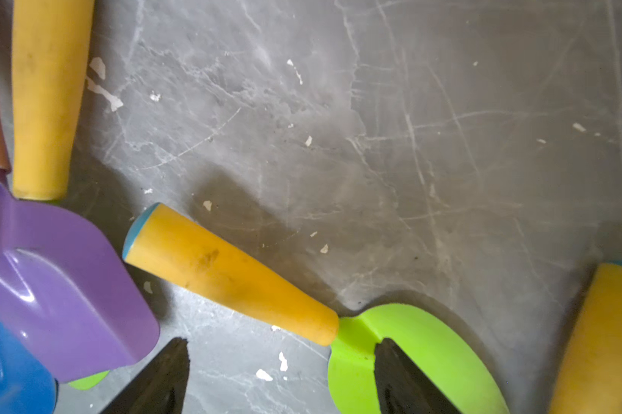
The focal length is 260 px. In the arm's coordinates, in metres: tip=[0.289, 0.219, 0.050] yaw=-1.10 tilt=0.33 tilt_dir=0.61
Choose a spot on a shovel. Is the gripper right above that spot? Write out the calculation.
Shovel: pixel (171, 248)
Going straight down, the gripper lands at: (280, 316)
Gap right in the picture ~ -0.042 m
Gap up in the picture ~ 0.034 m
Picture right, in the arm's axes = (cos(yaw), sin(yaw)) = (cos(-1.10), sin(-1.10)) = (0.454, -0.891)
Picture up, in the arm's axes = (-sin(yaw), cos(yaw)) = (0.891, 0.454)
Move = gap right * picture right + gap up * picture up = -0.042 * (0.454, -0.891) + 0.034 * (0.891, 0.454) = (0.011, 0.053) m
Goal = tip + move = (0.289, 0.219) + (0.011, 0.053) = (0.300, 0.272) m
Distance to move = sqrt(0.011**2 + 0.053**2) = 0.054 m
Lined up (within 0.02 m)? 0.054 >= 0.02, so no
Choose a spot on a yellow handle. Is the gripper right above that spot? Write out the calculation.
Yellow handle: pixel (53, 3)
Going straight down, the gripper lands at: (280, 316)
Gap right in the picture ~ -0.089 m
Gap up in the picture ~ 0.122 m
Picture right, in the arm's axes = (cos(yaw), sin(yaw)) = (cos(-1.10), sin(-1.10)) = (0.454, -0.891)
Picture up, in the arm's axes = (-sin(yaw), cos(yaw)) = (0.891, 0.454)
Move = gap right * picture right + gap up * picture up = -0.089 * (0.454, -0.891) + 0.122 * (0.891, 0.454) = (0.068, 0.135) m
Goal = tip + move = (0.289, 0.219) + (0.068, 0.135) = (0.357, 0.354) m
Distance to move = sqrt(0.068**2 + 0.135**2) = 0.151 m
Lined up (within 0.02 m)? 0.151 >= 0.02, so no
